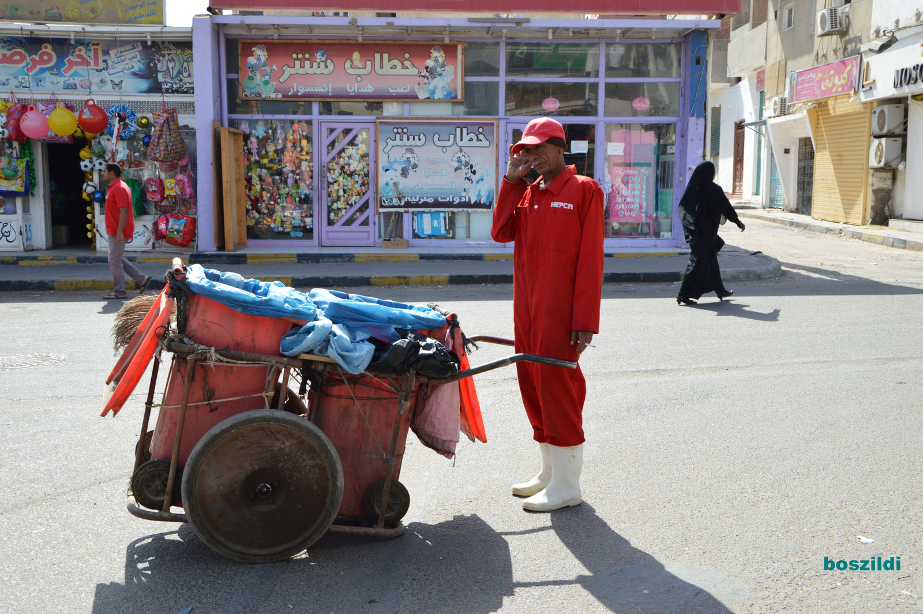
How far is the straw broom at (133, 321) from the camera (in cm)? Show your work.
Edges: (153, 295), (116, 353)
Actual size ≈ 31.0 cm
Size in the image = √((153 − 116)² + (353 − 295)²) = 69 px
Focal length ≈ 780 px
Distance from the camera = focal length × actual size ÷ size in the image = 780 × 31.0 ÷ 69 = 350.4 cm
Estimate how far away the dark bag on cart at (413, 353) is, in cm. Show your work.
Edges: (373, 353), (459, 361)
Actual size ≈ 36.1 cm
Size in the image = √((459 − 373)² + (361 − 353)²) = 86 px
Distance from the camera = focal length × actual size ÷ size in the image = 780 × 36.1 ÷ 86 = 327.4 cm
